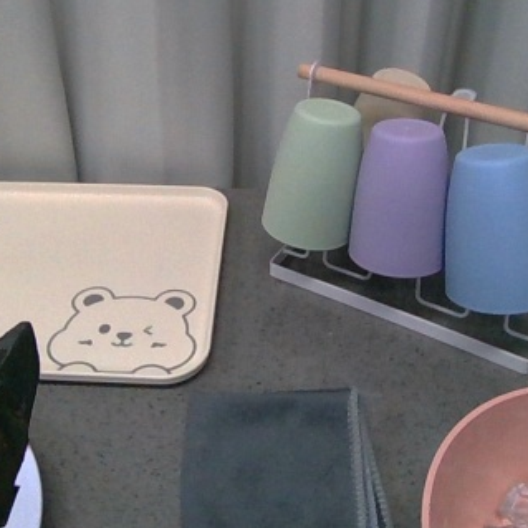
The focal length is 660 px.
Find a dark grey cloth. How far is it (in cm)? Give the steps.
Position in the image: (283, 497)
Opposite edges: (180, 488), (379, 484)
Span in the image = √((379 - 180)² + (488 - 484)²) = 199 px
Actual span ≈ 12.3 cm
Distance from the camera = focal length · actual span / span in the image = 660 · 12.3 / 199 = 40.8 cm
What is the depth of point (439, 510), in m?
0.32
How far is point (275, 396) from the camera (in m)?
0.46
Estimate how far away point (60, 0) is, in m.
0.66
